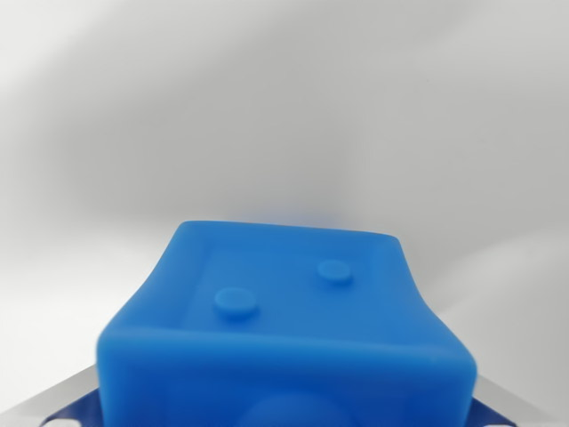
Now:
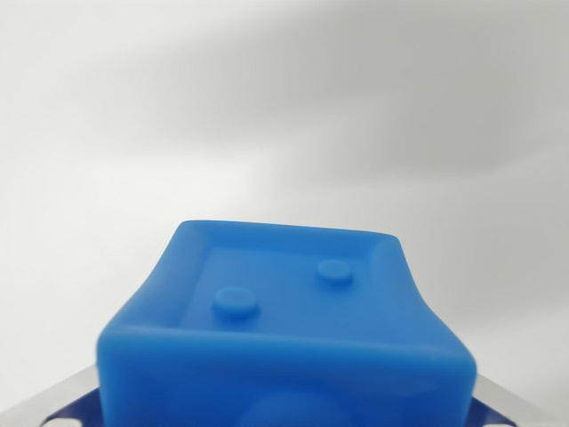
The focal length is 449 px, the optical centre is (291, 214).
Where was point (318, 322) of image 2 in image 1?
moved
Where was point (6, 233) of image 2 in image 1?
[47, 320]
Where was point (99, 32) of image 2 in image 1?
out of view
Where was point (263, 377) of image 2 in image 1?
moved
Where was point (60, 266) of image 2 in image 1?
hidden
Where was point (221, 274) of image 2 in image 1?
moved
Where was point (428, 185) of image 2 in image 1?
out of view
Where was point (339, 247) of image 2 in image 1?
moved
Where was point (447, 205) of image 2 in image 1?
out of view
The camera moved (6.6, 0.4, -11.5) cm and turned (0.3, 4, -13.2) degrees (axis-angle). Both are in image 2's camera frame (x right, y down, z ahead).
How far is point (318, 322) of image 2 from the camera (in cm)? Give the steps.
Same point in image 1: it moved, so can't triangulate
Depth by eye ≈ 7.9 cm
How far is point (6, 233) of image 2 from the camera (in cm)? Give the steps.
Same point in image 1: (47, 320)
Lens distortion: small
Without the rotation = (47, 320) rotated by (-0.3, -4, 13.2) degrees = (-15, 262)
Disparity in y = 262 - 233 = 29 px
Pixels from centre = 262 - 214 = 48 px
Depth = (focal length × move down - pixels from centre × move ahead) / disparity = (449 × 0.4 - 48 × (-11.5)) / 29 = (179.6 - (-552)) / 29 = 731.6 / 29 = 25.2 cm
